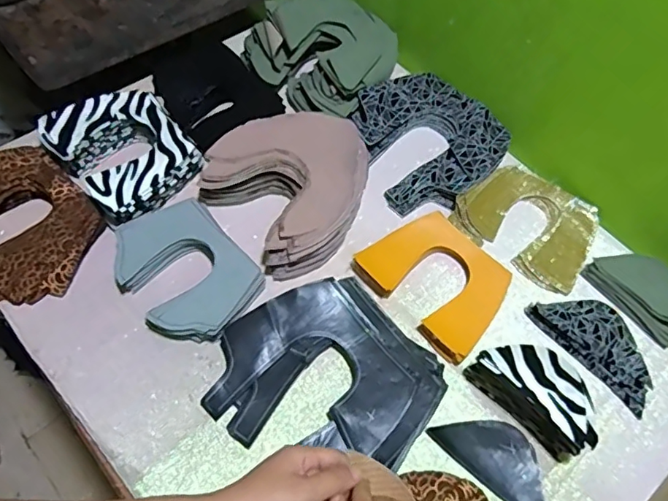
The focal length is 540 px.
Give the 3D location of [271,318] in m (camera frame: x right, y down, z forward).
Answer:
(-0.064, 0.069, 0.552)

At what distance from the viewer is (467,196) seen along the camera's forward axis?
64.4 cm

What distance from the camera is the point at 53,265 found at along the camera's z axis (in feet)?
1.871

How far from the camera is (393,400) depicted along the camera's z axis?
51.9 cm

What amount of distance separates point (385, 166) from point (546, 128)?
20.3cm

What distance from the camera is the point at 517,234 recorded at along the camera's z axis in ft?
2.124

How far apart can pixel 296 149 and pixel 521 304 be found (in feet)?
1.031

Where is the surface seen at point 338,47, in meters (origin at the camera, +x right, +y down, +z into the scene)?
(0.006, -0.266, 0.704)

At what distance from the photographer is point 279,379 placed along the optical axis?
535 mm

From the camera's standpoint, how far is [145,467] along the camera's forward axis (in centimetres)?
49.9

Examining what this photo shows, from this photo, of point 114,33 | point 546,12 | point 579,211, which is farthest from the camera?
point 114,33

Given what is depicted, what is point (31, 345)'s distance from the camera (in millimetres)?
540

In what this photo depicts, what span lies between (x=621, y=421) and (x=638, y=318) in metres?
0.122

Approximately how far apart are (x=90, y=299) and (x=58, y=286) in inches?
1.38

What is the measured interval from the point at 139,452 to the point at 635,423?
495 millimetres

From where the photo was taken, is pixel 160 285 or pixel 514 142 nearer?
pixel 160 285

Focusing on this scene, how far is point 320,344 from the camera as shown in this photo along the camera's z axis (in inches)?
21.64

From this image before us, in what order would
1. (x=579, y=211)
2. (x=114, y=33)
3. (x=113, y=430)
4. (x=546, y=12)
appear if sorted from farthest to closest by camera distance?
(x=114, y=33), (x=579, y=211), (x=546, y=12), (x=113, y=430)

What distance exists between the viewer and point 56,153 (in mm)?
612

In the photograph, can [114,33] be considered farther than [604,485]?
Yes

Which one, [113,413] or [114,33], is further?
[114,33]

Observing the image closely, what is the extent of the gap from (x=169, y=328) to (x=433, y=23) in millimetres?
502

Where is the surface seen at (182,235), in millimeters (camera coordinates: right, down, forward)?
(-163, -16, 582)
